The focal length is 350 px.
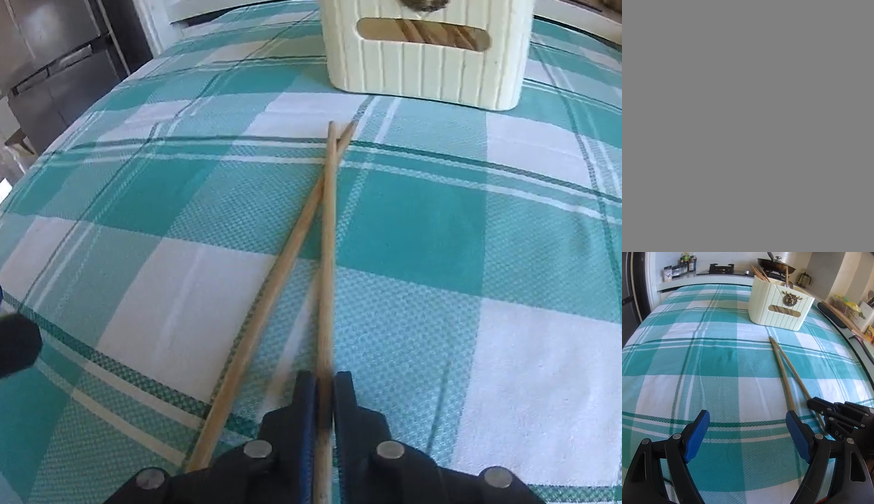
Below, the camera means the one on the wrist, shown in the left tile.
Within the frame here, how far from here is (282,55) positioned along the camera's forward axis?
35.3cm

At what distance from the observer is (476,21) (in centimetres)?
17.9

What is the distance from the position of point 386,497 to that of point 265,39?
0.51 m

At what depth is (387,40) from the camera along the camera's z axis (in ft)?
0.72

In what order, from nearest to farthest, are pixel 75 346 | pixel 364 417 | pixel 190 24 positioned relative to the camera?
pixel 364 417 < pixel 75 346 < pixel 190 24

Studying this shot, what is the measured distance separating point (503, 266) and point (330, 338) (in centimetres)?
8.7

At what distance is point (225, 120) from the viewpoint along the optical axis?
26.8 cm

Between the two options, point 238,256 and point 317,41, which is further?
point 317,41

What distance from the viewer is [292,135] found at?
234mm

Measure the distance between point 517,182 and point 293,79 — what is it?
0.723ft

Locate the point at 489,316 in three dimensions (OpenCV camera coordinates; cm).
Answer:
(7.5, 2.5, 13.0)

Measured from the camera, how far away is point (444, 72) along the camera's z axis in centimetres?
22.1

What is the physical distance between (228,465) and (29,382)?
164 mm

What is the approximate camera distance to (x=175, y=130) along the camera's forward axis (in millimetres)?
274

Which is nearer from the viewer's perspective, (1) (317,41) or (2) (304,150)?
(2) (304,150)

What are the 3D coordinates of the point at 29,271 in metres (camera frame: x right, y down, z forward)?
(-0.213, 0.008, 0.200)

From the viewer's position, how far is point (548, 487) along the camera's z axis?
0.267ft

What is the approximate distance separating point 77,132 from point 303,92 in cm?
29.4

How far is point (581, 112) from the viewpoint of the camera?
0.23 meters

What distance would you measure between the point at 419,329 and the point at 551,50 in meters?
0.47

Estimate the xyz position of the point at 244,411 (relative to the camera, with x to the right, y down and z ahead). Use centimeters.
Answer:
(-2.6, 6.0, 12.0)

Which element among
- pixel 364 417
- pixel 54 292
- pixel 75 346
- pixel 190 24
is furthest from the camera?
pixel 190 24

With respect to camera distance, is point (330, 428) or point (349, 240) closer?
point (330, 428)
